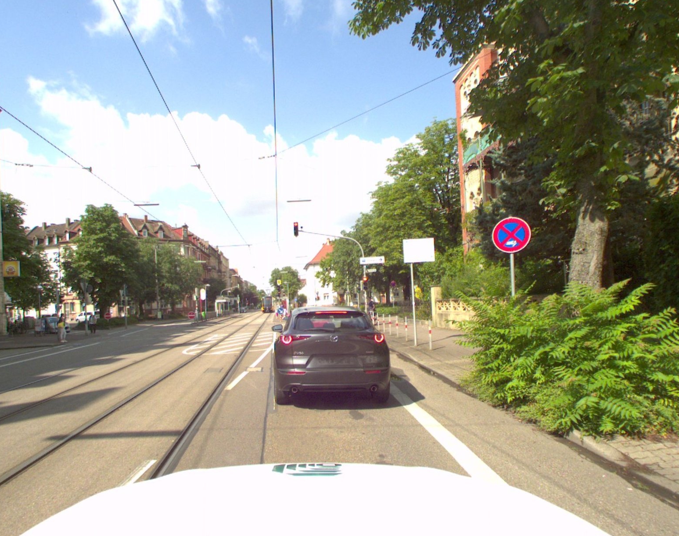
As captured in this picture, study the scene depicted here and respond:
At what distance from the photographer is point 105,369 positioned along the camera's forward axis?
10.7 meters

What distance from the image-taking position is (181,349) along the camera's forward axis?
15.3 meters

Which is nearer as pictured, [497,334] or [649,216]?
[497,334]

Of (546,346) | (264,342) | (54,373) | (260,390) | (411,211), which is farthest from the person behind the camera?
(411,211)

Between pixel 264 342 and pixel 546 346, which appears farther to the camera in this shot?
pixel 264 342

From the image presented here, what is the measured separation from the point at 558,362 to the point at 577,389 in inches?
38.0

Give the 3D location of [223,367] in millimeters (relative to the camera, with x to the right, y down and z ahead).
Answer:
(-2978, 2488, 10372)

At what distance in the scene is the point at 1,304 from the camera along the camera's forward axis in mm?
26170

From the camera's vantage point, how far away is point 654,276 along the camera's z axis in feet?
29.1

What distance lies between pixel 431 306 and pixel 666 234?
14.2 meters

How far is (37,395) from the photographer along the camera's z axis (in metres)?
7.42

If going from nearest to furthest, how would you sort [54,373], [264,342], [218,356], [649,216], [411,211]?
[649,216]
[54,373]
[218,356]
[264,342]
[411,211]

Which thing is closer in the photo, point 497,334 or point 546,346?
point 546,346

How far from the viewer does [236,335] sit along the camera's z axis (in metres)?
22.1

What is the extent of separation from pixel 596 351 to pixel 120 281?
48.4m

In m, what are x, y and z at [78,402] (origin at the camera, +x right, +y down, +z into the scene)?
(-4.41, 2.24, 6.63)

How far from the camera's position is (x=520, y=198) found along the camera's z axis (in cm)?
1076

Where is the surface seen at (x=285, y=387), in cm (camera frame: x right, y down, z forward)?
(-78, 170, 589)

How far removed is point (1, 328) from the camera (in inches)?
1017

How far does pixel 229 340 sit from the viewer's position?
18.8 m

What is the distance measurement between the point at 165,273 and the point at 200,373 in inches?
2209

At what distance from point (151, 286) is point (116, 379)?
50504 mm

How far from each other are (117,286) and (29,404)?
138 feet
